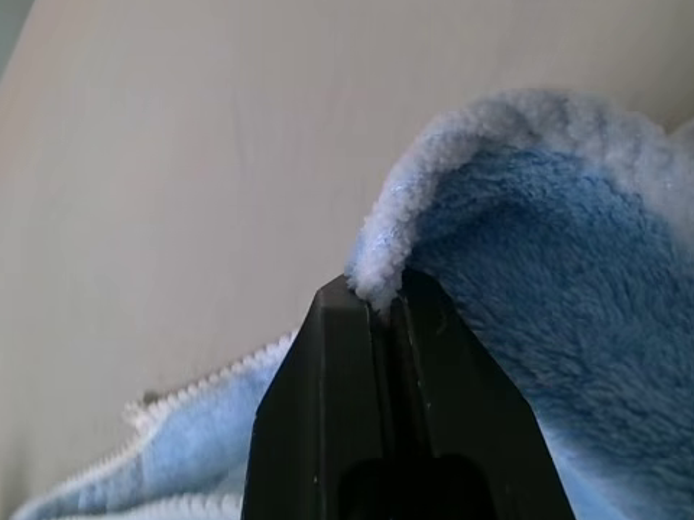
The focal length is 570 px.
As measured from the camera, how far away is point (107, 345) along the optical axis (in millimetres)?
305

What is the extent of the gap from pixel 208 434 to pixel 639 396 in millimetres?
164

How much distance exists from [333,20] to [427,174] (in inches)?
5.65

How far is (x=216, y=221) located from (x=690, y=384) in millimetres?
192

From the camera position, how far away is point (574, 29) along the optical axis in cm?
13.4

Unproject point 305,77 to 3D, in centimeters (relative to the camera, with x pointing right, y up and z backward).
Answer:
(-1.5, 6.7, -20.8)

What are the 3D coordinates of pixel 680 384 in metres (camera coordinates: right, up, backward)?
(0.044, -0.016, -0.078)

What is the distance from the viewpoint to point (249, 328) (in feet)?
0.691

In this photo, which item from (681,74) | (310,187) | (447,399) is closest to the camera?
(447,399)

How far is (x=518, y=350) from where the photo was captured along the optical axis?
0.089 m

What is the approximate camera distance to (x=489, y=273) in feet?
0.292

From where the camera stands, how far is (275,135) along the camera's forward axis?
0.217 meters

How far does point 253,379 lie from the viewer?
19.5 centimetres

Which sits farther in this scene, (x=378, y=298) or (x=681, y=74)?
(x=681, y=74)

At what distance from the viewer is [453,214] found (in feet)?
0.283

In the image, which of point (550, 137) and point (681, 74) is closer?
point (550, 137)

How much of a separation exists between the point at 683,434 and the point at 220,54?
0.241 metres

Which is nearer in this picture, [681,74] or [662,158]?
[662,158]

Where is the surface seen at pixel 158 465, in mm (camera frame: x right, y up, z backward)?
(-77, -85, -233)

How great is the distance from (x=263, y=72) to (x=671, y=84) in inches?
6.17

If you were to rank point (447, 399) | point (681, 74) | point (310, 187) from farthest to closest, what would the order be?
1. point (310, 187)
2. point (681, 74)
3. point (447, 399)

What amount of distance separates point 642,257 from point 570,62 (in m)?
0.073

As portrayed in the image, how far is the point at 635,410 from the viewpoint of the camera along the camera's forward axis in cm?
8.1
